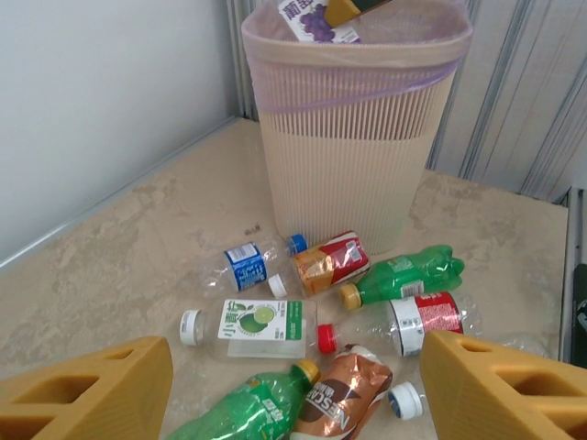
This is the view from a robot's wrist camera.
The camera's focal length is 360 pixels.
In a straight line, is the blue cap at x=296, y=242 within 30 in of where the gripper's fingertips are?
yes
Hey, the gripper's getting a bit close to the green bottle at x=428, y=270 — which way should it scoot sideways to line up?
right
